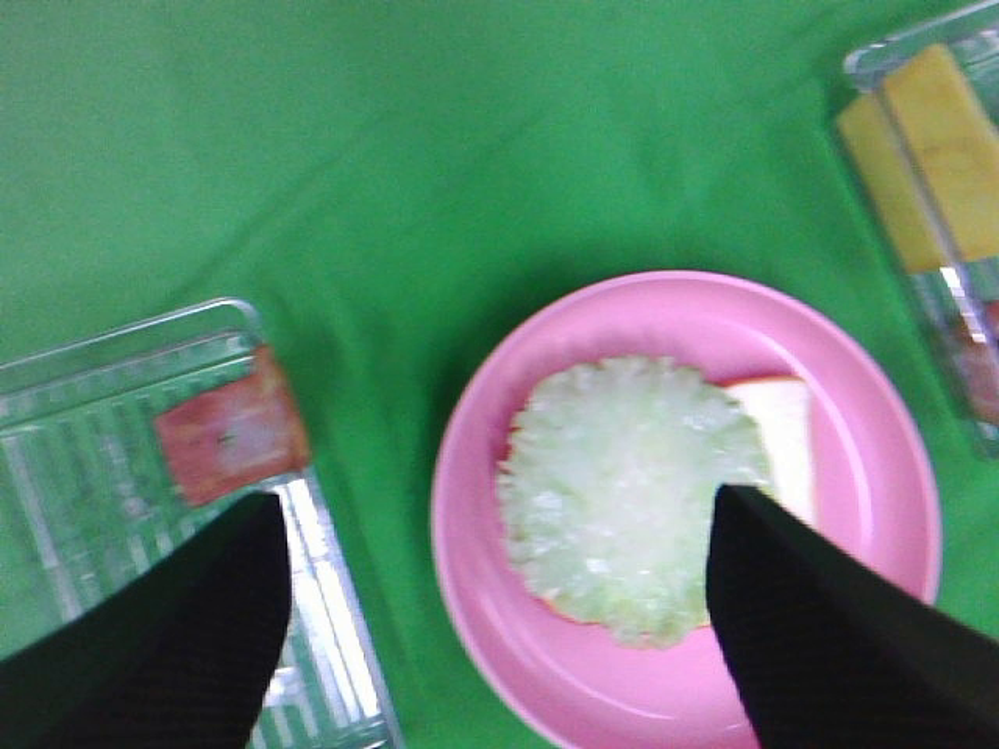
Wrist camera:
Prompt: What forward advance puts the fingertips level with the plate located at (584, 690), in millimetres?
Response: Roughly 138 millimetres.

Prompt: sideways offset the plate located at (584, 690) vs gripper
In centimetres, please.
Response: Right by 3.7 centimetres.

